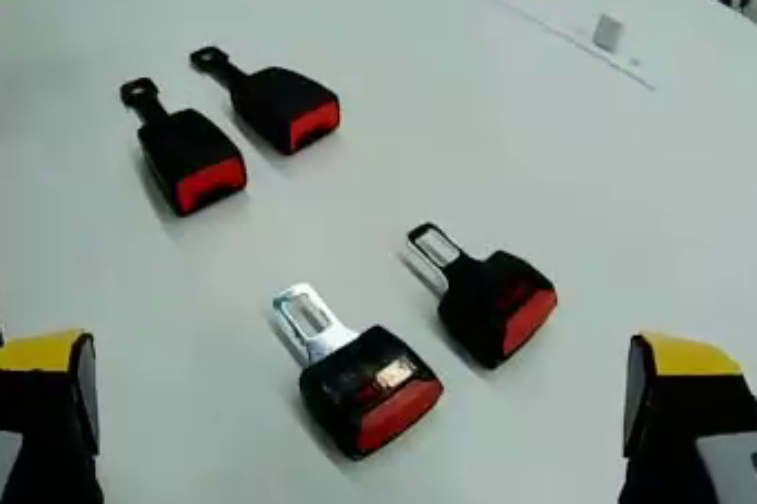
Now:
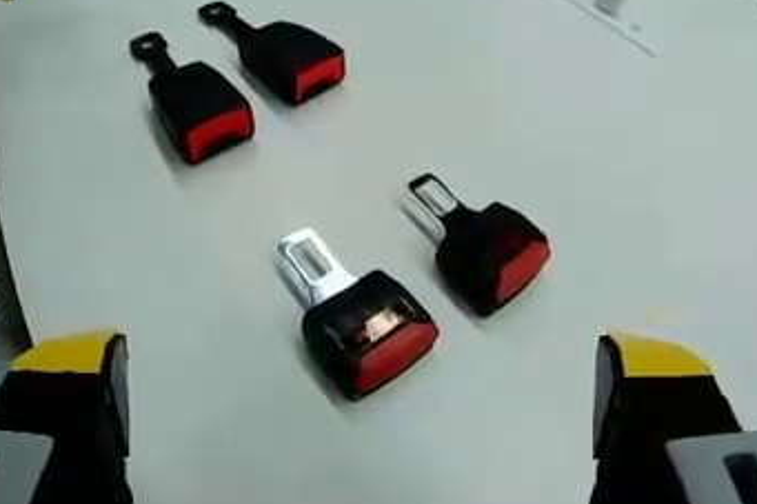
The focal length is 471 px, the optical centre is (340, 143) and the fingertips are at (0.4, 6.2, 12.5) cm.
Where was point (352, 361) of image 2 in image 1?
[353, 420]
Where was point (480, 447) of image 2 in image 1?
[491, 498]
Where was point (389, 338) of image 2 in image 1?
[391, 396]
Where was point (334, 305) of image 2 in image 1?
[332, 362]
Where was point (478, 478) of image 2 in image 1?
out of view
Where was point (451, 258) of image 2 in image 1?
[455, 310]
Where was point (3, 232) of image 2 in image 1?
out of view
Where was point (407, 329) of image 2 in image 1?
[409, 387]
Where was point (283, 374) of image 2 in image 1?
[280, 433]
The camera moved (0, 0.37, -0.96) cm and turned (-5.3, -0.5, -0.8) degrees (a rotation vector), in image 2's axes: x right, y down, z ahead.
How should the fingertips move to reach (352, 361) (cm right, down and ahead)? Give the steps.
Match in image 1: (353, 420)
Lens distortion: too large to triangulate
Depth by eye ≈ 19.1 cm
Right of the camera ≈ 0.5 cm
Down from the camera ≈ 9.6 cm
Offset = (right, down, depth) − fingertips = (0.5, 9.6, 19.1) − (0.4, 6.2, 12.5) = (0.1, 3.4, 6.6) cm
Between the fingers? no
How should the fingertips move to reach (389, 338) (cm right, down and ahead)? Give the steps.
Match in image 1: (391, 396)
Lens distortion: too large to triangulate
Depth by eye ≈ 19.8 cm
Right of the camera ≈ 2.2 cm
Down from the camera ≈ 8.8 cm
Offset = (right, down, depth) − fingertips = (2.2, 8.8, 19.8) − (0.4, 6.2, 12.5) = (1.8, 2.6, 7.3) cm
Between the fingers? no
